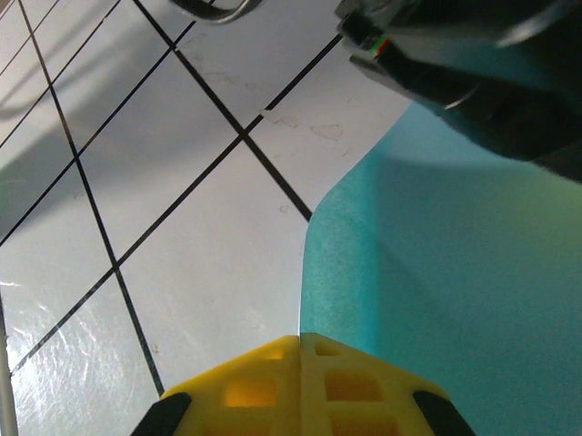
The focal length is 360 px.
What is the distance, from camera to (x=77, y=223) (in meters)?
0.224

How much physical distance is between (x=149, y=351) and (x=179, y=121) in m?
0.124

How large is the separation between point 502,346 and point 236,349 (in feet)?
0.312

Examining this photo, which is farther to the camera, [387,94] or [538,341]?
[387,94]

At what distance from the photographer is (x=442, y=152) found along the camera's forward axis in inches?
5.02

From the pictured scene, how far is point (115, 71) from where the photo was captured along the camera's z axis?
0.829 feet

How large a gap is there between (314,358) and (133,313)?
0.134m

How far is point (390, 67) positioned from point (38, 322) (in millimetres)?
242

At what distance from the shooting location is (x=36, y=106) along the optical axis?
29.9cm

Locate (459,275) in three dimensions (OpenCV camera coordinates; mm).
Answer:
(54, 17, 115)

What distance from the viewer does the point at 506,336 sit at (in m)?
0.104

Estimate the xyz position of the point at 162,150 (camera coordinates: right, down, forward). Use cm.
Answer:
(-7.3, -4.1, 20.4)

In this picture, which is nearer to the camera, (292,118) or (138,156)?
(292,118)

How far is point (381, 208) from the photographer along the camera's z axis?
0.433 feet

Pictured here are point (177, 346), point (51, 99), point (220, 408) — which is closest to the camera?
point (220, 408)

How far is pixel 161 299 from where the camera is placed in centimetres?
17.3

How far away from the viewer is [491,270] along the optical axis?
0.364ft
